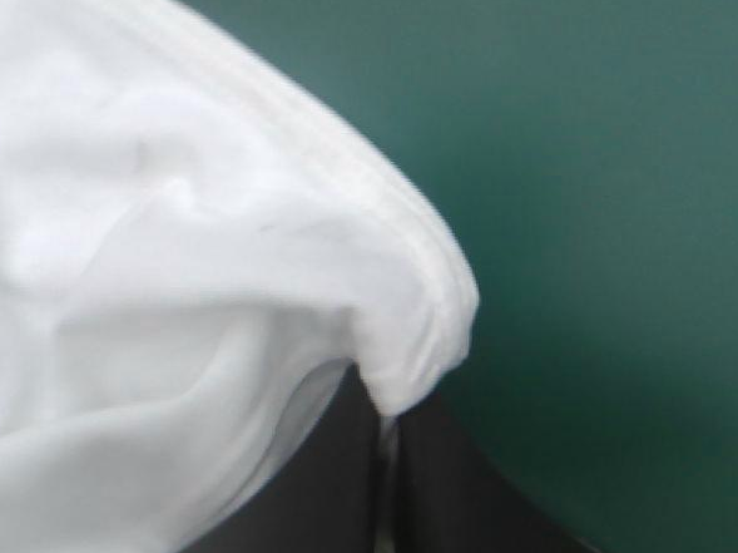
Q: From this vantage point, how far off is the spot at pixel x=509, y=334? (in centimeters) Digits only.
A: 13.2
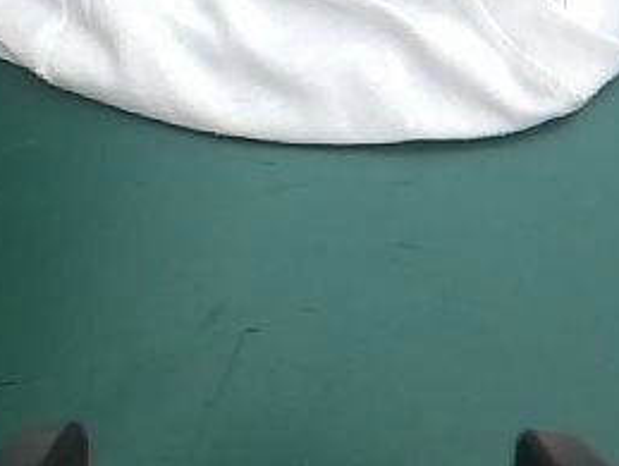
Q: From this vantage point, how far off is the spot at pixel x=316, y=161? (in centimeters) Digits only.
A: 39.3
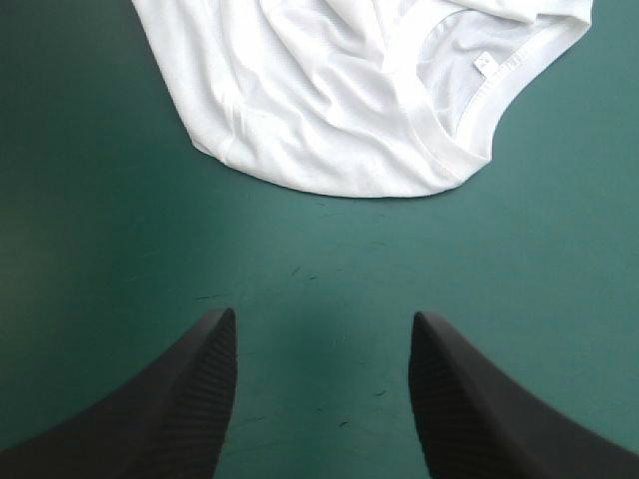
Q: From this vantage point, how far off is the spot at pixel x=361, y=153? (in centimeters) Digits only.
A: 37.2
